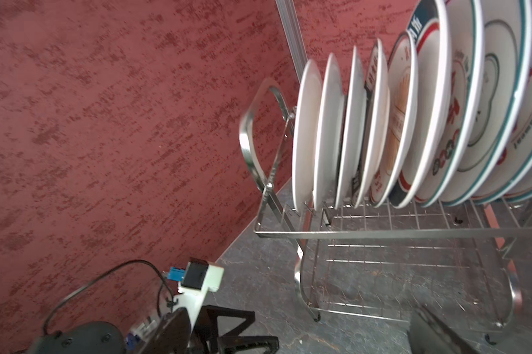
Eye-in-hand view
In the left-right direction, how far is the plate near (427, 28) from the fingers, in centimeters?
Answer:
From here, 13.6 centimeters right.
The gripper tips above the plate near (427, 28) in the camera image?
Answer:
No.
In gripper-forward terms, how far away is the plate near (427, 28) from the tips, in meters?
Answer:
0.209 meters ahead.
